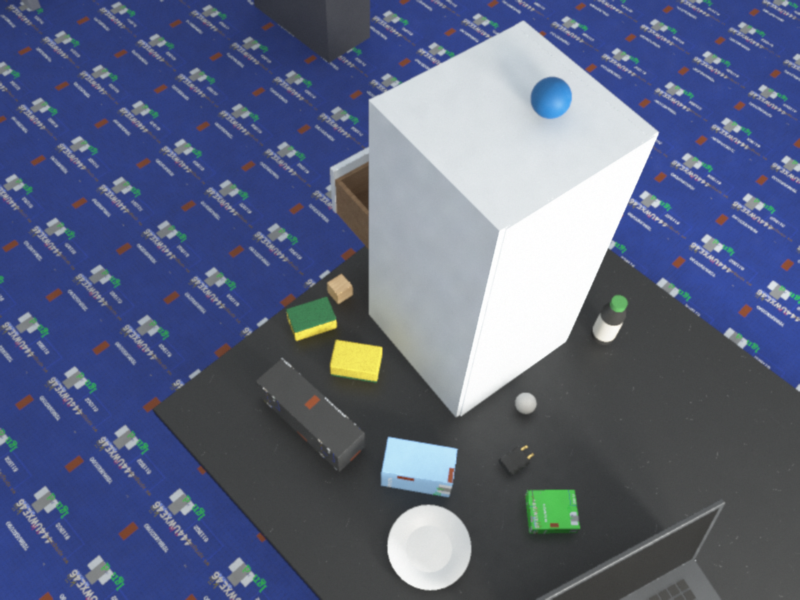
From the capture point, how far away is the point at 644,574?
1.292 meters

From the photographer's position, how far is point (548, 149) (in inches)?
42.67

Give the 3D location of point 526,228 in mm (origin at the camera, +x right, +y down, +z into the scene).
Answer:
(167, -94, 1046)

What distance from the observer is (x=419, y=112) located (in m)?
1.112

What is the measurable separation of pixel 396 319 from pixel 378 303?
60 millimetres

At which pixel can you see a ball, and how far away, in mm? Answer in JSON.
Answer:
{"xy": [551, 97], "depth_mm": 1068}

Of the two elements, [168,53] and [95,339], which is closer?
[95,339]

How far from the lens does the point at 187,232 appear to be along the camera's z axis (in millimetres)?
2554

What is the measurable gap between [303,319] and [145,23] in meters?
2.018

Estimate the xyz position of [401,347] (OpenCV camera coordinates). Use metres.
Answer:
(0.003, 0.094, 1.567)

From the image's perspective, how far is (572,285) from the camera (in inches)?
53.61

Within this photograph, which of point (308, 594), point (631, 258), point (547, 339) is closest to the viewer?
point (547, 339)

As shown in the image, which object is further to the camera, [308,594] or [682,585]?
[308,594]

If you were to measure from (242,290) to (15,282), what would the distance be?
0.695 m

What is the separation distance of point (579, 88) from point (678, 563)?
80.8cm

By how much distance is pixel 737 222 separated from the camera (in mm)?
2651

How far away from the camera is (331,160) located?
273.3 cm

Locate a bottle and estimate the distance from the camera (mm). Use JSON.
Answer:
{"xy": [609, 320], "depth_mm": 1533}

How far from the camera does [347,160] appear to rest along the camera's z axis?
1.466 meters
